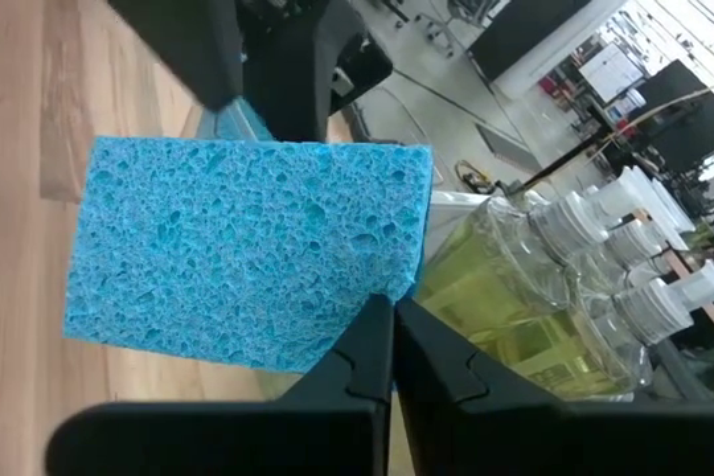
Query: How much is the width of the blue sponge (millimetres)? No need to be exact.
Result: 63 millimetres.
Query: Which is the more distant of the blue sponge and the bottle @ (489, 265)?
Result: The bottle.
